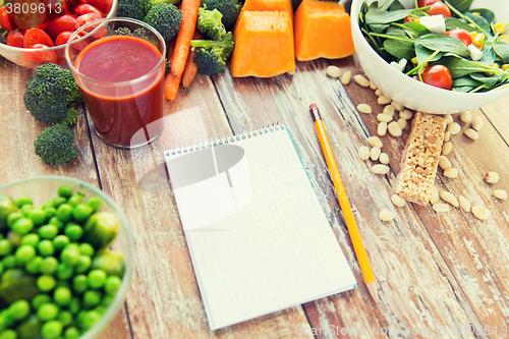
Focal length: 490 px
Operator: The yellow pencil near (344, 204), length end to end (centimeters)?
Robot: 18 centimeters
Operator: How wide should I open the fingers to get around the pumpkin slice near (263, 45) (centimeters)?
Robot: 7 centimeters
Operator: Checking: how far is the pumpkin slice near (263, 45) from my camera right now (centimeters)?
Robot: 51 centimeters
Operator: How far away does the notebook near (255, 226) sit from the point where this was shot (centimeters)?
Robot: 43 centimeters
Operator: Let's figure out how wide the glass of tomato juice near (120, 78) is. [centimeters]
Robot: 7 centimeters
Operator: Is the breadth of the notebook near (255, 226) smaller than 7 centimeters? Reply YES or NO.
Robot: NO
